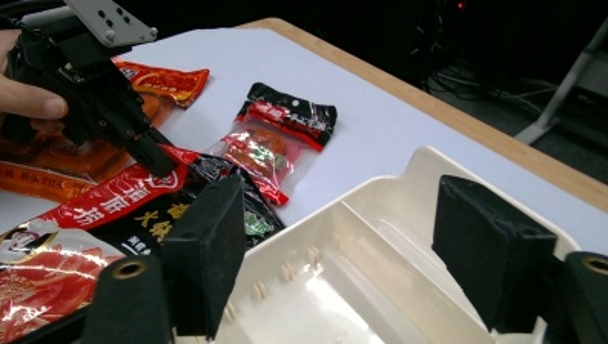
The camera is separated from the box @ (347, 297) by 0.250 m.
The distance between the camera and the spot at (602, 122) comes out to 1.630 m.
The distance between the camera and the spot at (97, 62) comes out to 0.257 m.
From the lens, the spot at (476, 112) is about 1.650 m away.
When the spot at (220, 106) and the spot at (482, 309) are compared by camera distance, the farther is the spot at (220, 106).
